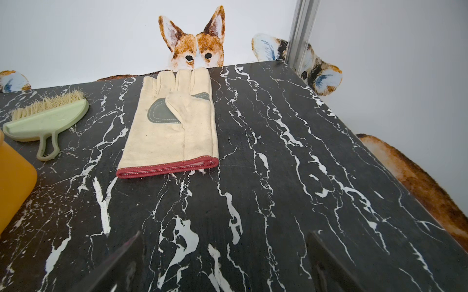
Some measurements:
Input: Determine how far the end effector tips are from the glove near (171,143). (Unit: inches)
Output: roughly 6.6 inches
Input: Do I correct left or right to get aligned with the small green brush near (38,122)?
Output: Left for the small green brush near (38,122).
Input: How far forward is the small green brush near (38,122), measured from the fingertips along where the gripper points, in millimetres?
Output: About 197 millimetres.
